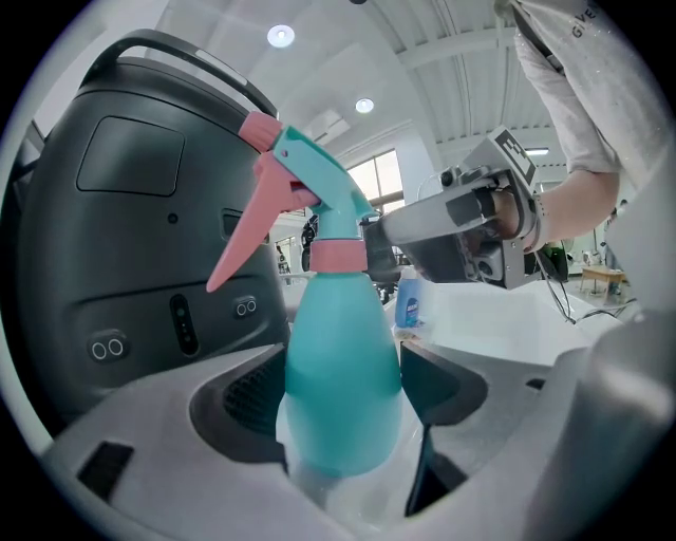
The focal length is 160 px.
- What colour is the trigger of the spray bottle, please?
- Pink
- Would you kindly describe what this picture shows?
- A wide-angle view shows a gripper holding a teal spray bottle with a pink trigger, beside a large dark grey panel, while a person's arm with another gripper-like device reaches in from the right.
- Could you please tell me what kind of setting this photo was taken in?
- A bright indoor room with a high white ceiling
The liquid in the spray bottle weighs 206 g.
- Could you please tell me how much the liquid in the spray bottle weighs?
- 206 g
- Please identify which of the pink collar seen at column 335, row 255 and the spot seen at column 411, row 304 is nearest the camera.
- That's the pink collar.
